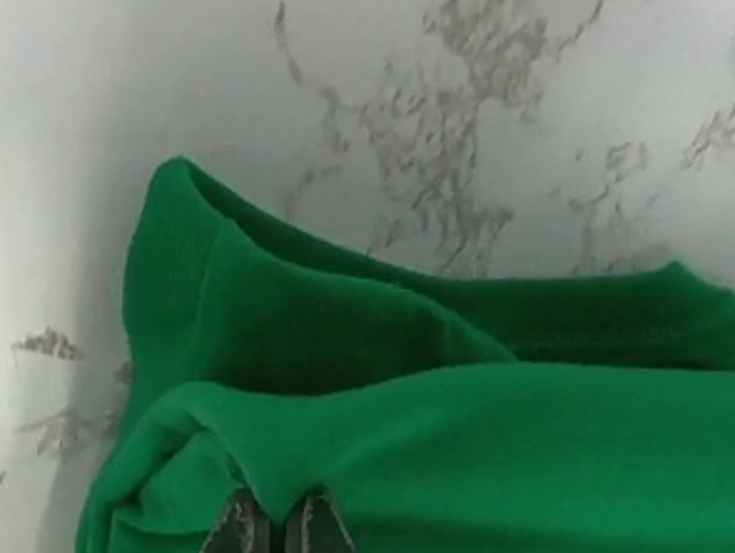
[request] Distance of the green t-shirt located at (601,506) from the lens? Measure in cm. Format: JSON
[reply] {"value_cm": 18.9}
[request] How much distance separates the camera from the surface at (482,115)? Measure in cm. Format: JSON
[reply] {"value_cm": 22.8}
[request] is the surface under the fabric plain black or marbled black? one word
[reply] Neither
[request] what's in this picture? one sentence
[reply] A green piece of fabric lies folded on a white marble-patterned surface, with dark gripper tips at the bottom edge touching or pinching it.
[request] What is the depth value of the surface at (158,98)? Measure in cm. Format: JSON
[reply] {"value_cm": 20.0}
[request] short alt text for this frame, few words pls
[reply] Gripper at folded green fabric
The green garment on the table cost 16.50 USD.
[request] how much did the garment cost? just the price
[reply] 16.50 USD
